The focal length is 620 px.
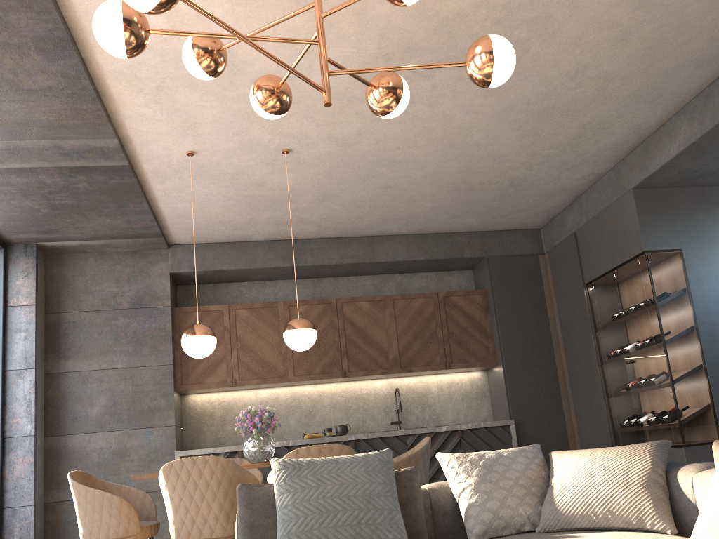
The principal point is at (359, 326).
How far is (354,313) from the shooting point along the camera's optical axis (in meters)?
6.66

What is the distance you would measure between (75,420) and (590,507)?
5009 millimetres

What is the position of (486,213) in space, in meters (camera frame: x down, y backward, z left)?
(-1.16, -6.41, -1.32)

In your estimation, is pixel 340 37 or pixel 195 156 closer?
pixel 340 37

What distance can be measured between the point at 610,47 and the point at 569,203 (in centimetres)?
264

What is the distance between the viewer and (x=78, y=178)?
4700mm

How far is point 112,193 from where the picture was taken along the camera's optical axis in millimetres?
5001

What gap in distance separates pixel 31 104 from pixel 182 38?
110cm

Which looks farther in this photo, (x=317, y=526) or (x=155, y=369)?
(x=155, y=369)

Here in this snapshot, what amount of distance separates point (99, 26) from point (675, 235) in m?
4.78

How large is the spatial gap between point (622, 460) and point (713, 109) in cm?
308

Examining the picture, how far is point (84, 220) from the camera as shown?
5.48 meters

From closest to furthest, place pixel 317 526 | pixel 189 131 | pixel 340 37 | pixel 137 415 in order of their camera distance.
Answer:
1. pixel 317 526
2. pixel 340 37
3. pixel 189 131
4. pixel 137 415

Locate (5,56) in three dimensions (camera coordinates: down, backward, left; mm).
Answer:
(-1434, -3293, 1882)

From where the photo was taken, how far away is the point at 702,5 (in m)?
3.51

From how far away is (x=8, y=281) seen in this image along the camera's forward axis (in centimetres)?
576

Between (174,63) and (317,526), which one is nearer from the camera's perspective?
(317,526)

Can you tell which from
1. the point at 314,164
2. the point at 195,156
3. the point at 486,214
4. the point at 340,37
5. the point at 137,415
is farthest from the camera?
the point at 486,214

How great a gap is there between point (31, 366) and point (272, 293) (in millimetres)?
2500

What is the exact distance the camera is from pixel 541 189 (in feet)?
19.4

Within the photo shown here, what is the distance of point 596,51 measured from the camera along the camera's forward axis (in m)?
3.85

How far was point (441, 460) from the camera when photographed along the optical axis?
2.84 meters

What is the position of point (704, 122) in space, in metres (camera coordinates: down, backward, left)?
(-1.45, -4.42, -2.46)
